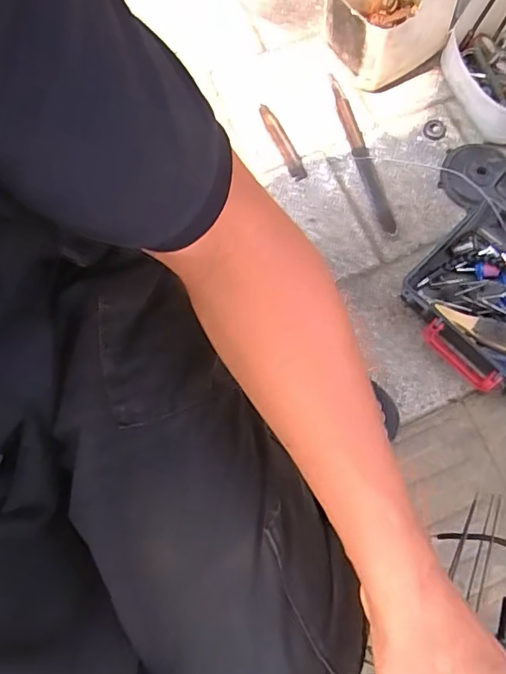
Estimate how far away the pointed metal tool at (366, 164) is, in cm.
93.8
